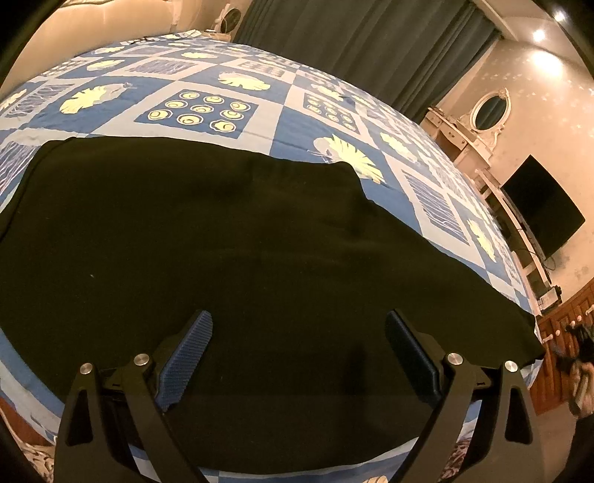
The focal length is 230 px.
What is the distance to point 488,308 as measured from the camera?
21.0 cm

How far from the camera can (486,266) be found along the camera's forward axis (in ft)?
1.212

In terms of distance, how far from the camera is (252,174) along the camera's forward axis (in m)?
0.171

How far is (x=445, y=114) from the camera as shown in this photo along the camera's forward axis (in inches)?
87.54

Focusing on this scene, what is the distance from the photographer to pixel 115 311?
0.277ft

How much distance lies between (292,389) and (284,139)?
0.289m

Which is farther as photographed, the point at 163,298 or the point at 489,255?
the point at 489,255

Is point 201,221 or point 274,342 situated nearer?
point 274,342

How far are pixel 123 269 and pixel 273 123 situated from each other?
0.982 feet

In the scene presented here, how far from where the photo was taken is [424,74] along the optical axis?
6.563ft

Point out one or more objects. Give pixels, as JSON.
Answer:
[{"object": "black screen", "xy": [542, 208]}, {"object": "oval mirror", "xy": [490, 112]}]

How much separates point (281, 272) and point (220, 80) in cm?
48.3

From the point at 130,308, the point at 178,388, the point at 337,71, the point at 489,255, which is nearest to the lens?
the point at 178,388

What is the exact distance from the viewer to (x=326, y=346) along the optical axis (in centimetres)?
12.2

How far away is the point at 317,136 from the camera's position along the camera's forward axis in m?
0.341

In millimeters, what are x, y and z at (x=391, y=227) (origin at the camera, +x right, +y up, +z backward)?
(95, 22, -218)

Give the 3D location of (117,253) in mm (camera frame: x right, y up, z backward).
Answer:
(-100, -3, -98)

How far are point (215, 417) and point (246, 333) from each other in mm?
47
